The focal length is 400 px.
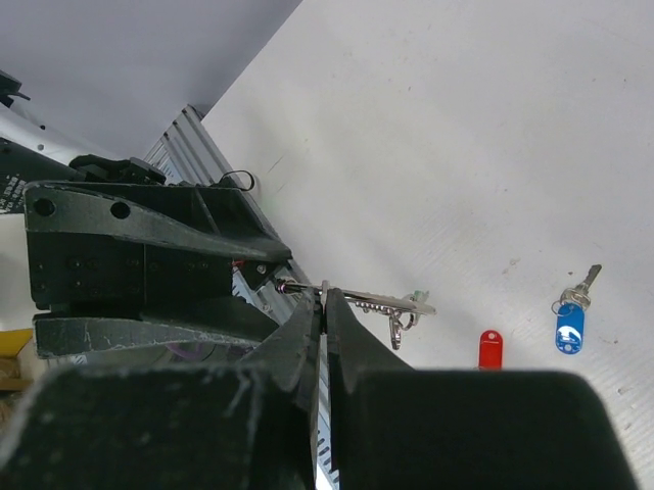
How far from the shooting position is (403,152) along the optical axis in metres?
0.52

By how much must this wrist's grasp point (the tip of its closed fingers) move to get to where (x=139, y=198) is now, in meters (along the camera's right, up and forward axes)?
(-0.096, 0.043, 0.054)

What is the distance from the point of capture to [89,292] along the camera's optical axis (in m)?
0.20

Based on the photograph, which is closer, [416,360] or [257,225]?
[257,225]

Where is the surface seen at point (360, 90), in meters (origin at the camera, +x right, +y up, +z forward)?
(0.046, 0.227, 0.570)

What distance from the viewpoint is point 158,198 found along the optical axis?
0.21 meters

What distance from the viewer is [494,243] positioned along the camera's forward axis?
0.44m

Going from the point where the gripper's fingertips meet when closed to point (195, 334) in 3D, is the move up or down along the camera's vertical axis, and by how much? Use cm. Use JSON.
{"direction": "down", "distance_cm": 2.3}

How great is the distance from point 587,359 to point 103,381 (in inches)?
17.37

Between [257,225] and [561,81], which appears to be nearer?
[257,225]

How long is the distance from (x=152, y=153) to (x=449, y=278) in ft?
2.06

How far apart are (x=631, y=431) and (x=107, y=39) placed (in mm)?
825

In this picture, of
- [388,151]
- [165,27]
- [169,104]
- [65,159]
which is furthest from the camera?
[169,104]

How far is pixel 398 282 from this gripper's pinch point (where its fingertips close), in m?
0.34

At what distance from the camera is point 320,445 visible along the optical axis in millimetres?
73

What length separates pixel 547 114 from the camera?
1.436 feet

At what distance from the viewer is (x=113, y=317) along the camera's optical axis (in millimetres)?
193

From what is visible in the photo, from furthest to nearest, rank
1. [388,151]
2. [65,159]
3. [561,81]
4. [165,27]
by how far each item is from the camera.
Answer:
[165,27], [388,151], [561,81], [65,159]

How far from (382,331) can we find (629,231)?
0.892 feet

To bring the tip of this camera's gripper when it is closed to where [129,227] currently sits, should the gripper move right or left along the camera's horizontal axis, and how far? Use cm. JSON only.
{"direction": "left", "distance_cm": 9.1}

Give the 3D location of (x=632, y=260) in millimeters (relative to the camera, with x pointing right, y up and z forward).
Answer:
(288, -12, 373)

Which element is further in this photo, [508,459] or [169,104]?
[169,104]

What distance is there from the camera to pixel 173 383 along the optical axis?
0.109 feet

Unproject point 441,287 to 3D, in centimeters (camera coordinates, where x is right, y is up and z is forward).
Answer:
(13.0, -4.5, 45.5)

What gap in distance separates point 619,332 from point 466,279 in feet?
0.48

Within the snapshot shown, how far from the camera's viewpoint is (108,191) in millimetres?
196

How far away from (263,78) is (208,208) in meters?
0.53
